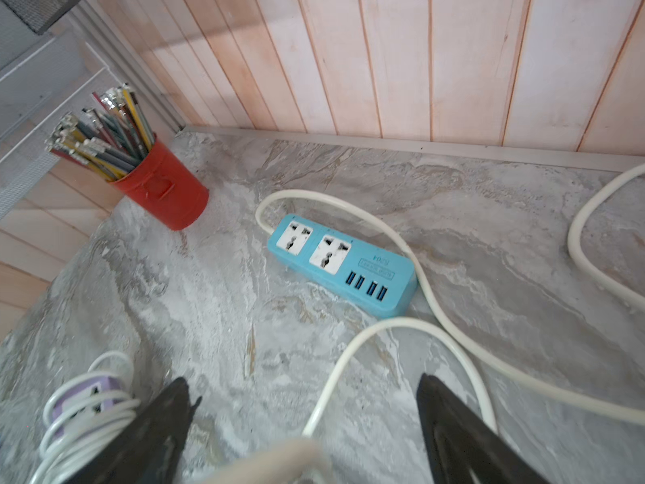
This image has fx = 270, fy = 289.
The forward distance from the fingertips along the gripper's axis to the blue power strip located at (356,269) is 6.0in.
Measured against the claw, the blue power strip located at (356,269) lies right.
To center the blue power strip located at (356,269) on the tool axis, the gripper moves 1.7in to the right and 1.9in down.
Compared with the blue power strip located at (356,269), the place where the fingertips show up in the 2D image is lower.
